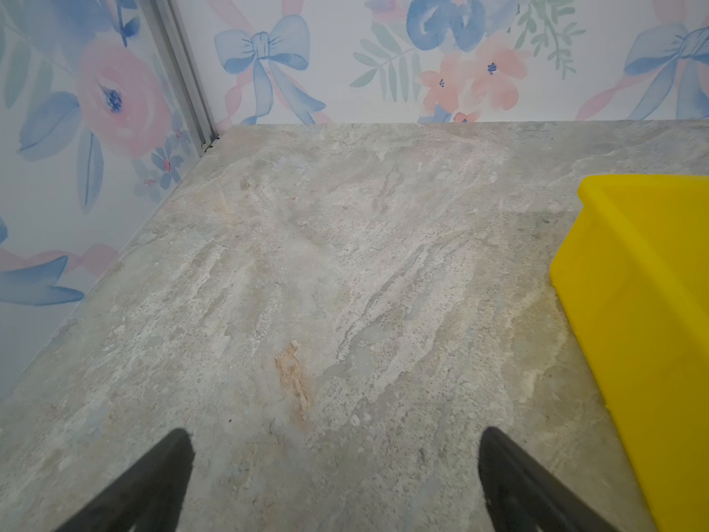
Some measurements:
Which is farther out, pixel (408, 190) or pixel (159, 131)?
Pixel (159, 131)

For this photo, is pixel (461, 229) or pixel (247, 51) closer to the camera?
Pixel (461, 229)

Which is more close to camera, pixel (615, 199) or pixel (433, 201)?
Pixel (615, 199)

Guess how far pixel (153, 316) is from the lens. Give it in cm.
23.5 centimeters

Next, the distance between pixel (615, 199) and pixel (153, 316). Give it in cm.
34.7 centimeters

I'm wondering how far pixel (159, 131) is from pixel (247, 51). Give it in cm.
17.1 centimeters

